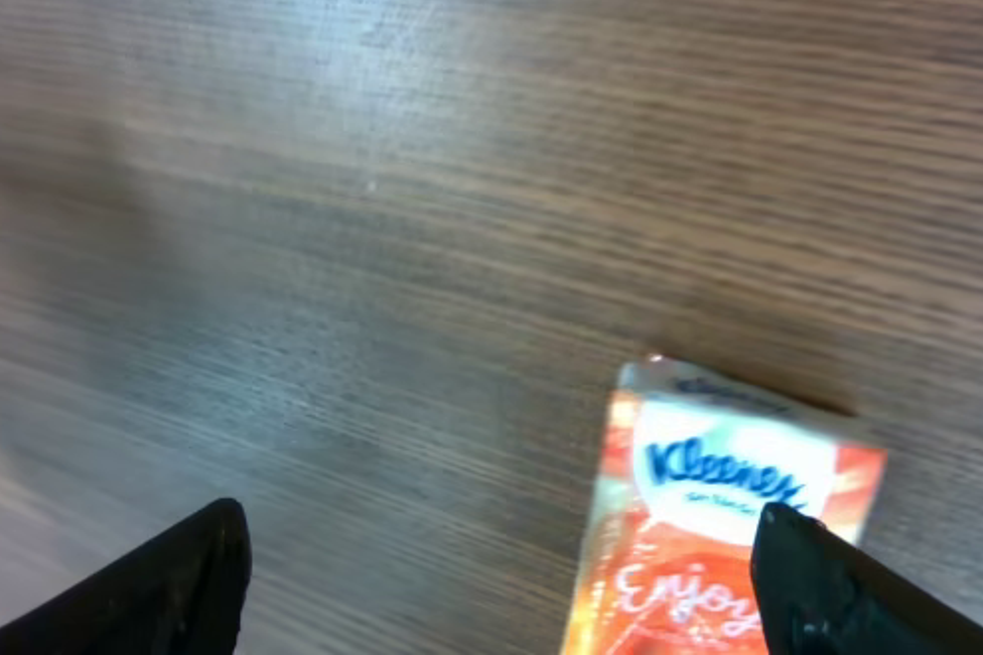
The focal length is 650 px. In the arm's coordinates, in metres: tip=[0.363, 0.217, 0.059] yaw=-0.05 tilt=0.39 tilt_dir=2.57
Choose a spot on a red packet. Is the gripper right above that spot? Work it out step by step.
Red packet: pixel (715, 447)
Spot straight below the gripper: (591, 381)
Offset right in the image: about 0.029 m
Offset up in the image: about -0.002 m
Image right, in the arm's axes = (cos(yaw), sin(yaw)) = (cos(-0.05), sin(-0.05)) = (0.999, -0.050)
Image up, in the arm's axes = (-sin(yaw), cos(yaw)) = (0.050, 0.999)
Move = offset right * image right + offset up * image up = 0.029 * (0.999, -0.050) + (-0.002) * (0.050, 0.999) = (0.029, -0.003) m
Goal = tip + move = (0.363, 0.217) + (0.029, -0.003) = (0.392, 0.214) m
Length of the move = sqrt(0.029^2 + (-0.003)^2) = 0.029 m
Lined up (within 0.02 m)? 0.029 >= 0.02, so no
